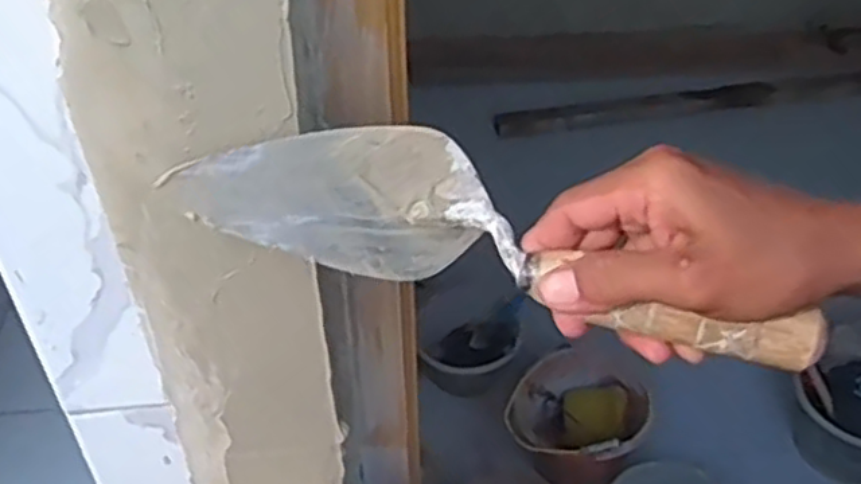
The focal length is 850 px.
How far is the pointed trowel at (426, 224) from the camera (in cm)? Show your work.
Opposite edges: (163, 173), (826, 319)
Actual span ≈ 32.7 cm
Span in the image = √((826 − 163)² + (319 − 173)²) = 679 px
Depth = focal length × actual span / span in the image = 850 × 32.7 / 679 = 40.9 cm
